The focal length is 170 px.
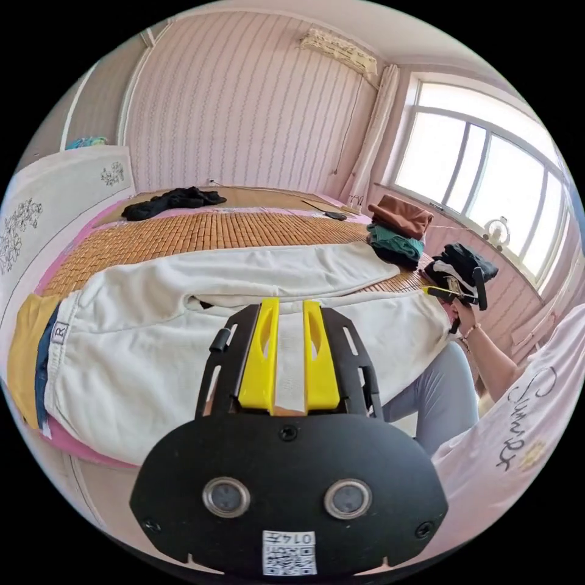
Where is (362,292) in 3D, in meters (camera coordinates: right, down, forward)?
(0.208, -0.019, 0.488)

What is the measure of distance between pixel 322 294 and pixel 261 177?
1984mm

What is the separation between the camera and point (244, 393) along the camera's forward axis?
0.206 ft

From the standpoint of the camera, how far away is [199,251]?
1.491 ft

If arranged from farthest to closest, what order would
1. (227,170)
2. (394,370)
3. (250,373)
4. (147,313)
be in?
(227,170) > (394,370) > (147,313) > (250,373)

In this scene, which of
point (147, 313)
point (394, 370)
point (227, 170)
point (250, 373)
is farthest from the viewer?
point (227, 170)

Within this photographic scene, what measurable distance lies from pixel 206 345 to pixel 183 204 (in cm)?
102.7

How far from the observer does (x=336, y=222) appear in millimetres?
1079

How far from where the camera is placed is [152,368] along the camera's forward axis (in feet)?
0.65

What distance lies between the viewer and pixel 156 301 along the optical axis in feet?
0.88

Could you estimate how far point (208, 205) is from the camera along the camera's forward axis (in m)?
0.93

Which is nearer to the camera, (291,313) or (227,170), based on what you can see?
(291,313)

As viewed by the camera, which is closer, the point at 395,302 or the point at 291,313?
the point at 291,313

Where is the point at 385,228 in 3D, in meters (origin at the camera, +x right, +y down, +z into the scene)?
(0.457, -0.349, 0.739)

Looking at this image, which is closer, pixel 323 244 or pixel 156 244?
pixel 156 244

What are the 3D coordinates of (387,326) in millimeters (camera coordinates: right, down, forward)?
(238, 71, 390)

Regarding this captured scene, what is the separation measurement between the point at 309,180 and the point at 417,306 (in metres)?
2.18

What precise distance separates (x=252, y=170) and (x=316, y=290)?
1961 mm

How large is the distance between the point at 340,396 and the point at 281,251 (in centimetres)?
54.0

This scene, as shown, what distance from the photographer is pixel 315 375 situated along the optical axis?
0.07 meters

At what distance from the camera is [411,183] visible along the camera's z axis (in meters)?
1.62

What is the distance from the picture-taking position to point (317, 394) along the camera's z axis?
2.51 inches
